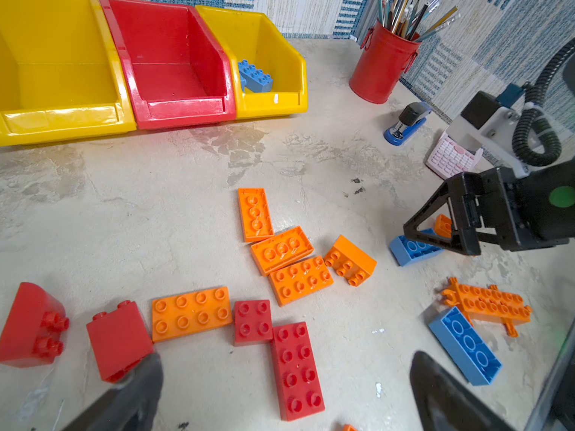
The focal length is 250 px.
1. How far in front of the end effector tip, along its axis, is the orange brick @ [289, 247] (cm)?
17.3 centimeters
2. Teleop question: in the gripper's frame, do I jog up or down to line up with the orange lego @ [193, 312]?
down
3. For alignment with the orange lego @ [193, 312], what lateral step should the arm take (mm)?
left 78 millimeters
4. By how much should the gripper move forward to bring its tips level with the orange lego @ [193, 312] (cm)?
10.1 centimeters
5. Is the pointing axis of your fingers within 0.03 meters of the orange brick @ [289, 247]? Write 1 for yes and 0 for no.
0
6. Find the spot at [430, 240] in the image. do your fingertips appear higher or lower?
lower
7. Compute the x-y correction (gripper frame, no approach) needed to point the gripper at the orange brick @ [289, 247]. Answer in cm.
right 0.6 centimeters; down 6.4 centimeters
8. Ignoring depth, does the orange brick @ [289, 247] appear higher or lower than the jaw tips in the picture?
higher
